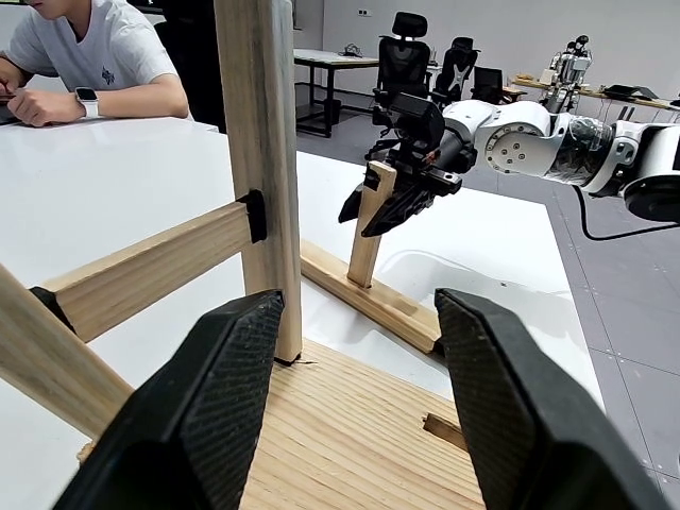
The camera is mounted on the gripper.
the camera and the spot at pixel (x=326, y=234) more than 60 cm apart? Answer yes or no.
no
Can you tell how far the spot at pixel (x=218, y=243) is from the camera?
14.6 cm
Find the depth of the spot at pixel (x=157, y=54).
82.5 cm
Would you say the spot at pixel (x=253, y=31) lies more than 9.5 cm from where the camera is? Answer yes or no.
yes
